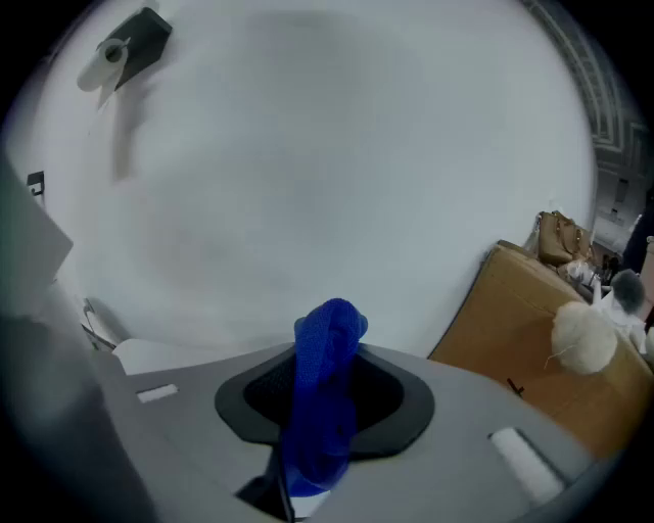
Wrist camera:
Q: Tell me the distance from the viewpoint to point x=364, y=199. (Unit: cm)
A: Approximately 24.0 centimeters
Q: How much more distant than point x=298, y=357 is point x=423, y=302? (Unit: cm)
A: Approximately 26.0 centimeters
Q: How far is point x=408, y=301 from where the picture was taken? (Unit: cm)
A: Approximately 33.4 centimeters
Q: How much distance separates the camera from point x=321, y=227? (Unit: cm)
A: Approximately 25.4 centimeters
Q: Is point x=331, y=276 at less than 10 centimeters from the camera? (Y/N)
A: N
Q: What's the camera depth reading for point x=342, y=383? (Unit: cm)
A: Approximately 8.3 centimeters
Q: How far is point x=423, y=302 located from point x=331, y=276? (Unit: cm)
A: Approximately 24.5 centimeters
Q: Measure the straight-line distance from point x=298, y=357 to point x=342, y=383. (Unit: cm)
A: Approximately 3.4 centimeters
